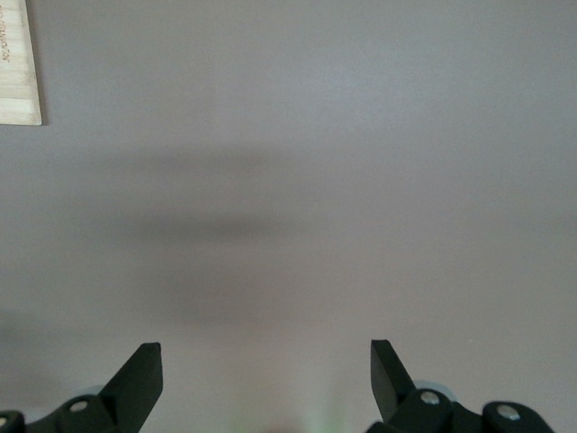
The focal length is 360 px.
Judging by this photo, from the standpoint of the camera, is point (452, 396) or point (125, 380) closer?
point (125, 380)

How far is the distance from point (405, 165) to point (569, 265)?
1.057ft

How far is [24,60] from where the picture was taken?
1.645ft

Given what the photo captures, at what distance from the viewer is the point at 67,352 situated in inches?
24.92

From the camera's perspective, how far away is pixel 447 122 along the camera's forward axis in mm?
515

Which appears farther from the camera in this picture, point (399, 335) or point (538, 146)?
point (399, 335)

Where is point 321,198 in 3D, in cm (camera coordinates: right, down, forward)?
(5.1, -2.8, 54.9)

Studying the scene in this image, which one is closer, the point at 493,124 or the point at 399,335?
the point at 493,124

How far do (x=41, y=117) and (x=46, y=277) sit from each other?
263 millimetres

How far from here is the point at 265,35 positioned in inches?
19.35

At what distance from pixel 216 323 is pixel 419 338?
35.3 centimetres

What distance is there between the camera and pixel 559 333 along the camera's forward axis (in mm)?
601

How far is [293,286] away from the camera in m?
0.59

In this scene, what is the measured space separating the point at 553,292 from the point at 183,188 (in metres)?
0.63

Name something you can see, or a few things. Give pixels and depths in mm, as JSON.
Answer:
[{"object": "cutting board", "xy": [15, 61], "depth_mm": 502}]

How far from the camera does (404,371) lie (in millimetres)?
120

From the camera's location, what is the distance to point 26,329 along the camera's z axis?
623 millimetres

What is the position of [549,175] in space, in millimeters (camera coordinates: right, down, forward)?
(397, -62, 531)
